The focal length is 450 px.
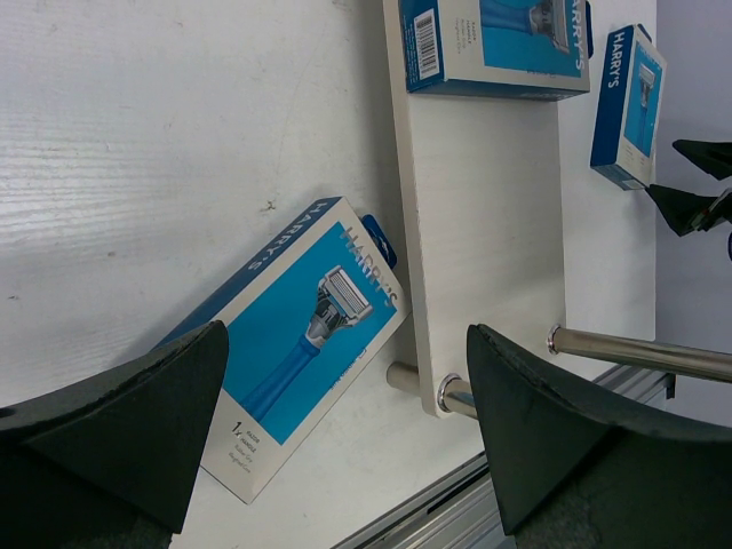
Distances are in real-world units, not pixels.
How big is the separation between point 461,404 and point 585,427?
0.278 metres

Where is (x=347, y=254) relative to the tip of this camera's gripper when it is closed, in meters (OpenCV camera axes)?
(-0.007, -0.035, 0.175)

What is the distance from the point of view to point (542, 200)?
41.9 centimetres

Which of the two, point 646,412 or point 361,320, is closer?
point 646,412

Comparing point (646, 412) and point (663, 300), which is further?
point (663, 300)

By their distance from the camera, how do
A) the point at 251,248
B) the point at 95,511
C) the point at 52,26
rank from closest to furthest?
the point at 95,511 < the point at 52,26 < the point at 251,248

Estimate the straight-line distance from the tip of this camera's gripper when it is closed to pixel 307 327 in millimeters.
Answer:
164

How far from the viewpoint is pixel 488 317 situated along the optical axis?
37.9 centimetres

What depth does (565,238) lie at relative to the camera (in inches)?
22.38

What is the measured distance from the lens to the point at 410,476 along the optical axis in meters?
0.429

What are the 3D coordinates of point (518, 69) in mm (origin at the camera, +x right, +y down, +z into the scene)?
(113, -153, 325)

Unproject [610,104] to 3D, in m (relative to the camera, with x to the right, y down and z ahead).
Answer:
(0.328, -0.233, 0.591)

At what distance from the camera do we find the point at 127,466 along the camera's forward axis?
0.283ft

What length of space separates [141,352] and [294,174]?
0.525 feet

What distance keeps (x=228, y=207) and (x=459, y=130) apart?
18.1 centimetres

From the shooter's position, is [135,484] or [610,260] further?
[610,260]

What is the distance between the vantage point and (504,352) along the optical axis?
0.114 metres

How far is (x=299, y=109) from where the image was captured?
0.330 metres

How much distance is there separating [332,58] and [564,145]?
34.4 cm

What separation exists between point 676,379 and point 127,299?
92.7 cm

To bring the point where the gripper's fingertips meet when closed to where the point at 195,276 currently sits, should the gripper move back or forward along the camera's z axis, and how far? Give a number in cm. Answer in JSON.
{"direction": "forward", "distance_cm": 14.3}

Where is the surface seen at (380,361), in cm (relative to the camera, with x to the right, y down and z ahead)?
(1.5, 7.2, 39.5)

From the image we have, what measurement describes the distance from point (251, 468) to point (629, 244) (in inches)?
25.63

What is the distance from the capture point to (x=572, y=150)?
22.28 inches

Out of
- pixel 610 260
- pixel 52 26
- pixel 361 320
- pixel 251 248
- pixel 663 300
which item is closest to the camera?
pixel 52 26

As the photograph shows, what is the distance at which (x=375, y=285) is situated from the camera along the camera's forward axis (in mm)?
342

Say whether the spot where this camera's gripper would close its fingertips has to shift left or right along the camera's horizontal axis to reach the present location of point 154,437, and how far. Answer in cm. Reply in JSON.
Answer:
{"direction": "left", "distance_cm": 4.0}
